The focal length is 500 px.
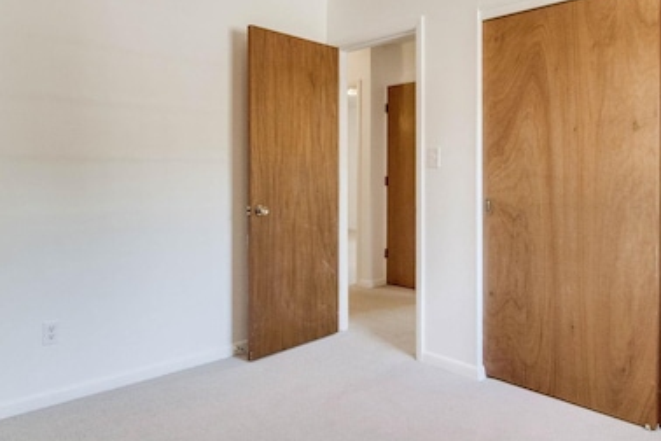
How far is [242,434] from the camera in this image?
2.35m

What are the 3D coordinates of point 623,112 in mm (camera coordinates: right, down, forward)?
(1367, -501, 2131)

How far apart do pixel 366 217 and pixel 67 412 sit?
3.24m

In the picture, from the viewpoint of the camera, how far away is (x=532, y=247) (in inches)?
99.4

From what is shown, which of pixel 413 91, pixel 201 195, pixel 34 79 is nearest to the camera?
pixel 34 79

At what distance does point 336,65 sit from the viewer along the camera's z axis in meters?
3.61

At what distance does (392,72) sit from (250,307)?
306cm

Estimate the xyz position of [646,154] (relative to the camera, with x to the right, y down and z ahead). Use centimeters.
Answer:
(143, -30, 207)

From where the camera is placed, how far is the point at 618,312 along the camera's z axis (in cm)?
222

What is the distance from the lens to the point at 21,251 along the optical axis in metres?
2.65

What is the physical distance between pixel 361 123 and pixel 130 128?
2829 mm

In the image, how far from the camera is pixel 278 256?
11.0 feet

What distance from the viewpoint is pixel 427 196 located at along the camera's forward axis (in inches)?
118

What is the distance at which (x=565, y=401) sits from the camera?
2447 millimetres

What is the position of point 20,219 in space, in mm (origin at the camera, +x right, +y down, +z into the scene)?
(-1489, -17, 2636)

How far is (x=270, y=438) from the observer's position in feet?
7.55

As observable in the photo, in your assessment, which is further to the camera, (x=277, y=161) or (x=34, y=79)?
(x=277, y=161)

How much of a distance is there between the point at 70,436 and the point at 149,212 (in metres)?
1.16

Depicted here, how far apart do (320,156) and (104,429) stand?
6.62ft

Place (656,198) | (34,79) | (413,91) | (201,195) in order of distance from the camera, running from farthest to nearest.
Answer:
(413,91) > (201,195) > (34,79) > (656,198)

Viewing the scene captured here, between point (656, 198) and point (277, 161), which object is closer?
point (656, 198)

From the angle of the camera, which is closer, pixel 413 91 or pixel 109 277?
pixel 109 277

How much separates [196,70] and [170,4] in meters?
0.40
